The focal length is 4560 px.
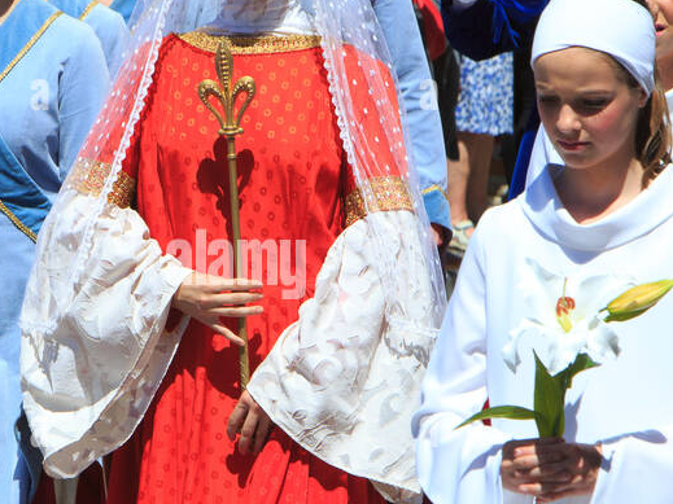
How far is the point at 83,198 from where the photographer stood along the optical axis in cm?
1038

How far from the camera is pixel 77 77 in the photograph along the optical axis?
1133 centimetres

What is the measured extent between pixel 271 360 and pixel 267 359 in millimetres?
25

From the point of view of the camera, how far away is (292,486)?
1018 centimetres

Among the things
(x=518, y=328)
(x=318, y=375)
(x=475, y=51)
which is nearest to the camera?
(x=518, y=328)

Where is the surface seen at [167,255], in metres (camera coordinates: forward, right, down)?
(10.35, -0.38, 0.01)

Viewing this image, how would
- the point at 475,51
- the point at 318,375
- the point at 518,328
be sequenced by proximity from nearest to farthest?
the point at 518,328
the point at 318,375
the point at 475,51

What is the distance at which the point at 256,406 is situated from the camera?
400 inches

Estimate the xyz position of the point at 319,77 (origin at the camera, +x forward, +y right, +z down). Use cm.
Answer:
(1046, -4, -40)

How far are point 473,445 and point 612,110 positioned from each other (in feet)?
2.20

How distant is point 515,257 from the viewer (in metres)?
8.53

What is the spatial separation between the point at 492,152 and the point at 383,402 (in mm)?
12109

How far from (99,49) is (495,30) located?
1863 mm

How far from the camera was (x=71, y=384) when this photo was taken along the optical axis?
34.3 ft

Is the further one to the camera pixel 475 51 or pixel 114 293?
pixel 475 51

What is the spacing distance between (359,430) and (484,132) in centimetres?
1162

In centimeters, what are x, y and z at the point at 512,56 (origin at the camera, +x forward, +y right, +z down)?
(2084, 80, -89)

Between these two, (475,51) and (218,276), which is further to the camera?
(475,51)

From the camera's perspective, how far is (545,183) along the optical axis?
8.69 m

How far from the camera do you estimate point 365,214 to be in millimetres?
10241

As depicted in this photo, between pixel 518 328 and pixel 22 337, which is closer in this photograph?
pixel 518 328

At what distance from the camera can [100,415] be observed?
408 inches

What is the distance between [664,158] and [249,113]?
1.92 m
